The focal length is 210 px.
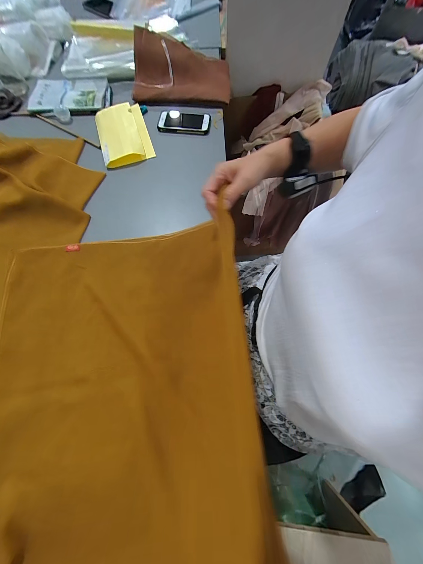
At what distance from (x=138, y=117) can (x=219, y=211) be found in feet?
1.41

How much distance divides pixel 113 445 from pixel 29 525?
135 millimetres

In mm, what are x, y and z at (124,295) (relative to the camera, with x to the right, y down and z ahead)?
(-175, 27, 425)

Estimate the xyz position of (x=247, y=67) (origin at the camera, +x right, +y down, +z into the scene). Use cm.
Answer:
(10.1, -60.7, 59.9)

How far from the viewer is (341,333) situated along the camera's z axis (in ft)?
0.65

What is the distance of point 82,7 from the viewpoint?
2.161 ft

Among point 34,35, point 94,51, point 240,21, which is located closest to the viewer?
point 240,21

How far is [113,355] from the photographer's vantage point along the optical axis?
38.9 cm

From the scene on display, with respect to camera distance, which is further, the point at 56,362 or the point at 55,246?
the point at 55,246

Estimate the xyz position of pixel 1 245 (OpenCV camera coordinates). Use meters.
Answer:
(-0.435, -0.075, 0.438)

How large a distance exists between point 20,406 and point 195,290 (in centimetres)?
35.0

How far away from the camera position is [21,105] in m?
0.58

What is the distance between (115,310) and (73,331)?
3.23 inches

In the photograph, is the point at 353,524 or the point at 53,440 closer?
the point at 53,440

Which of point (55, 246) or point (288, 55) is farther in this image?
point (288, 55)

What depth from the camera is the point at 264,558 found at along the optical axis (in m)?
0.21

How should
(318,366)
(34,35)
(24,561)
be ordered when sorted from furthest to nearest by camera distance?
1. (34,35)
2. (24,561)
3. (318,366)

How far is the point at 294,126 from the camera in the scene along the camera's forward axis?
0.79 metres

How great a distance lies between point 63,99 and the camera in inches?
22.52

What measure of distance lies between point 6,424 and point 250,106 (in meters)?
1.11

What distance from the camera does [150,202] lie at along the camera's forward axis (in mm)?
654

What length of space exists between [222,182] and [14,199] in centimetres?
45.0

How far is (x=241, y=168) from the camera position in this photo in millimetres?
337
